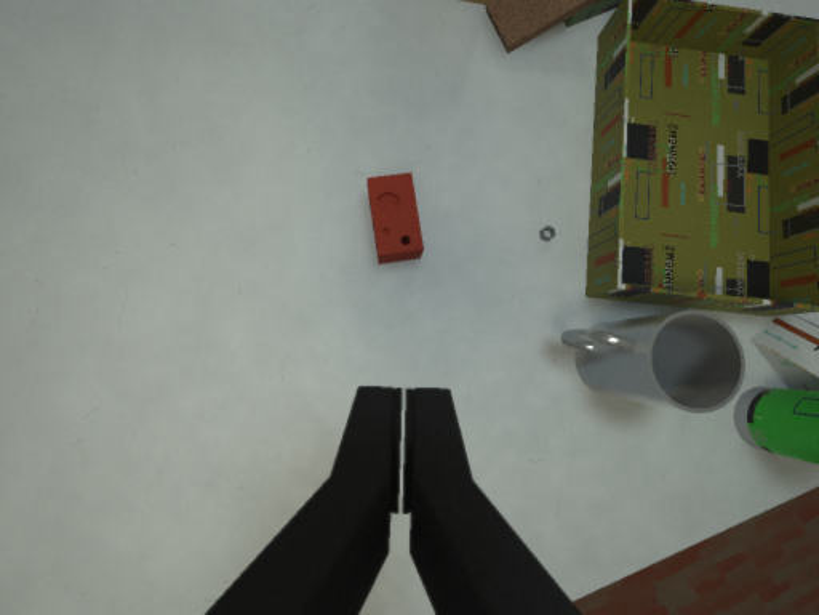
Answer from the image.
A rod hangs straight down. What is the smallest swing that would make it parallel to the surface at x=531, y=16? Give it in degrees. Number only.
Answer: 72
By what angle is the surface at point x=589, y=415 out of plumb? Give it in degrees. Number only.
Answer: 90
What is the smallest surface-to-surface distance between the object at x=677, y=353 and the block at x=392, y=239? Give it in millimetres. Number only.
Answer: 137
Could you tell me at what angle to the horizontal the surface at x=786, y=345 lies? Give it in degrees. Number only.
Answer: 41
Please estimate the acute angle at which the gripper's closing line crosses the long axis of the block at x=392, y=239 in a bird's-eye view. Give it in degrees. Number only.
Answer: 80
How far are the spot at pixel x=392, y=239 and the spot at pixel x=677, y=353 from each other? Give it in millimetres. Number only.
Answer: 262
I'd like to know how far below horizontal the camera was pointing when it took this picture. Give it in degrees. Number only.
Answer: 83
